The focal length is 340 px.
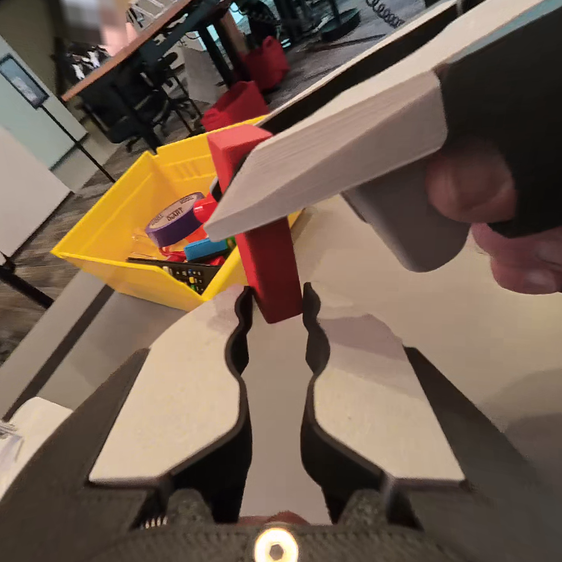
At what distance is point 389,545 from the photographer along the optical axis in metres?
0.05

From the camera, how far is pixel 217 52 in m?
2.90

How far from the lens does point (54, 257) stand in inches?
130.15

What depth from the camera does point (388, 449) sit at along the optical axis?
0.210 feet

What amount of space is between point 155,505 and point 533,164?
10.7cm

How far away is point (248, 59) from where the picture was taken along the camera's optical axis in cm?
313.4

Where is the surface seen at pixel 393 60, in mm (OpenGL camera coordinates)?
(36, 69, -117)

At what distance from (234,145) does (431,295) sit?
0.705 feet

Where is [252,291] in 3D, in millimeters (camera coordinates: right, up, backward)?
(-10, -4, -126)

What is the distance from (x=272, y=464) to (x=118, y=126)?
295.4cm

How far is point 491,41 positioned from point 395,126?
20mm

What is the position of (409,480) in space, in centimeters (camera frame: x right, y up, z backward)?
(2.3, -3.6, -5.9)

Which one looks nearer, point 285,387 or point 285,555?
point 285,555

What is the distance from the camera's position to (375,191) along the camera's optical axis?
0.09 m

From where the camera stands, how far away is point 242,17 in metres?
3.85

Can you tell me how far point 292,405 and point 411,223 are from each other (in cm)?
19.4

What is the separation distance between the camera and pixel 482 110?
74mm

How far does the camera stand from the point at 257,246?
10.9 centimetres
